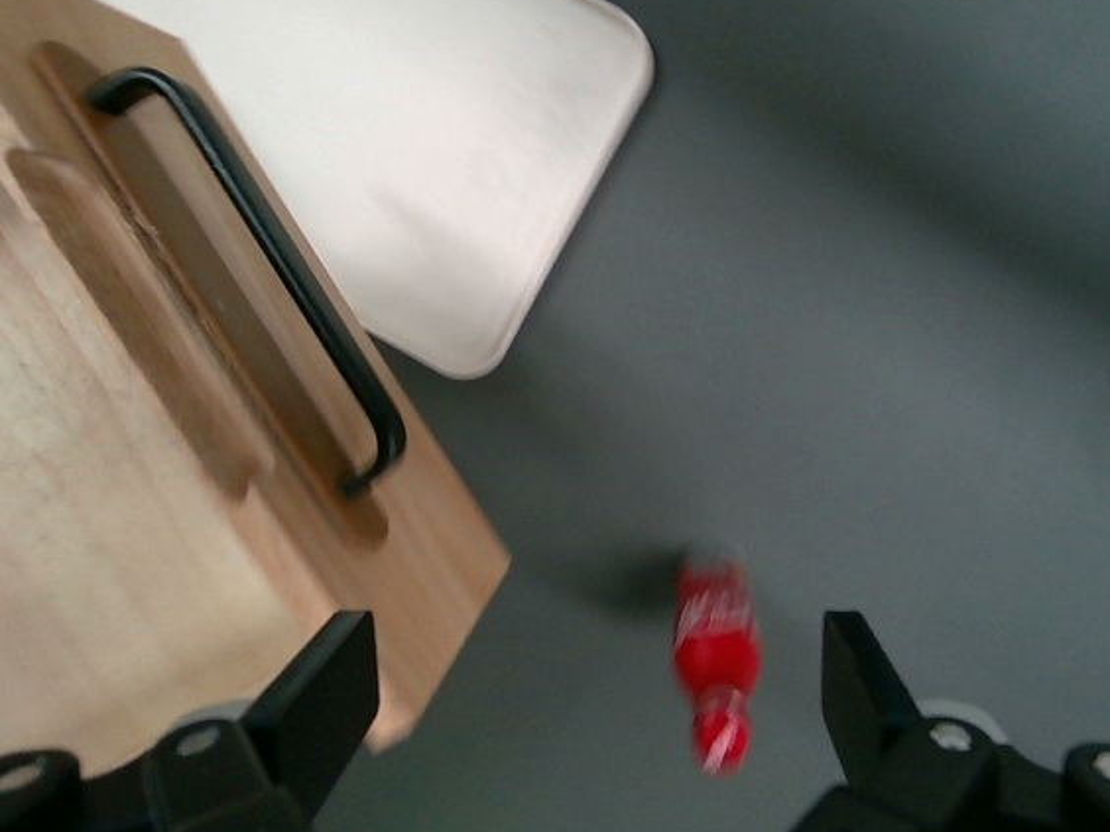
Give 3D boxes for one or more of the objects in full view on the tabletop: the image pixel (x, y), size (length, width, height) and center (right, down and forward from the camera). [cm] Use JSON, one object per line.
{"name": "red soda bottle", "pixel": [717, 653], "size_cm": [4.8, 4.6, 18.7], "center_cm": [9.9, 13.5, 46.8]}

